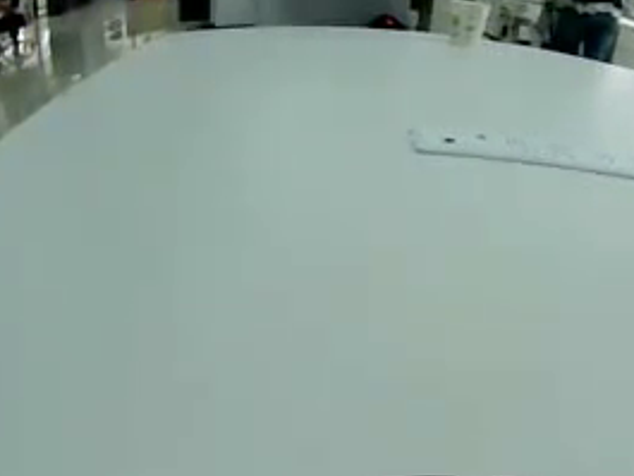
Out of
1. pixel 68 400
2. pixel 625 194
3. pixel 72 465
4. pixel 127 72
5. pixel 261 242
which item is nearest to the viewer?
pixel 72 465

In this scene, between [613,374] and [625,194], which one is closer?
[613,374]

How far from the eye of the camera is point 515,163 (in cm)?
39.9

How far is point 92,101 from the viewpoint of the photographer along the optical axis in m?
0.58

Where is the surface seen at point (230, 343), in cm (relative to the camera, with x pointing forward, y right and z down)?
(22.8, -4.1, 4.7)

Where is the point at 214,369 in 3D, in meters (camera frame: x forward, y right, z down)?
(0.214, -0.046, 0.055)

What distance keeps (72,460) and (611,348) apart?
0.25 meters

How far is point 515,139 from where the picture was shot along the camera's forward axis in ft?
1.47

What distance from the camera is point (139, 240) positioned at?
0.30 metres

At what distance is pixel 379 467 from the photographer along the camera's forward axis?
17.0 centimetres

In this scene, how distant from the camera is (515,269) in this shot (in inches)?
10.72

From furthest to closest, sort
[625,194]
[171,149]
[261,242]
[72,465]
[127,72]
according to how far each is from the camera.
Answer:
[127,72] → [171,149] → [625,194] → [261,242] → [72,465]

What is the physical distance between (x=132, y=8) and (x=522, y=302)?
5.79 meters

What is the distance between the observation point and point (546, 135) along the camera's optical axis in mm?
465

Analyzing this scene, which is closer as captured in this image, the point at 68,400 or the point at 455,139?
the point at 68,400

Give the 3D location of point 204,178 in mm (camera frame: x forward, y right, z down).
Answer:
(372, -84, -46)

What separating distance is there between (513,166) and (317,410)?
286 millimetres

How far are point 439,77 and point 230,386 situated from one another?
530mm

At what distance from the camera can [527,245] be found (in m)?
0.29

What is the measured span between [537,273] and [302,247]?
135 mm

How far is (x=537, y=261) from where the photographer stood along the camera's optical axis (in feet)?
0.91

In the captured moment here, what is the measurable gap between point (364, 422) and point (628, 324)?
0.511 ft

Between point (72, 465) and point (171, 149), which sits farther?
point (171, 149)
